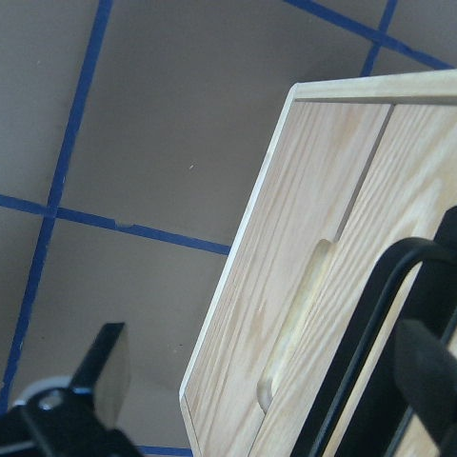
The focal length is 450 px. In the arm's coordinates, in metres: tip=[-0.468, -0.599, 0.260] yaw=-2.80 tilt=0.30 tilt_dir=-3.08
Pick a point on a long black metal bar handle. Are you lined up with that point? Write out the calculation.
Long black metal bar handle: pixel (447, 252)
Where the gripper would land: (163, 191)
Gap right in the picture ≈ 0.087 m
Gap up in the picture ≈ 0.018 m (measured parallel to the ground, though from here the point appears below the landing spot)
Picture right, in the arm's axes = (cos(yaw), sin(yaw)) = (cos(-2.80), sin(-2.80)) = (-0.942, -0.335)
Picture up, in the arm's axes = (-sin(yaw), cos(yaw)) = (0.335, -0.942)
Move = gap right · picture right + gap up · picture up = 0.087 · (-0.942, -0.335) + 0.018 · (0.335, -0.942) = (-0.076, -0.046) m
Target = tip + move = (-0.468, -0.599) + (-0.076, -0.046) = (-0.544, -0.645) m
Distance to move = √((-0.076)² + (-0.046)²) = 0.089 m
Lined up (within 0.02 m)? 0.089 ≥ 0.02, so no
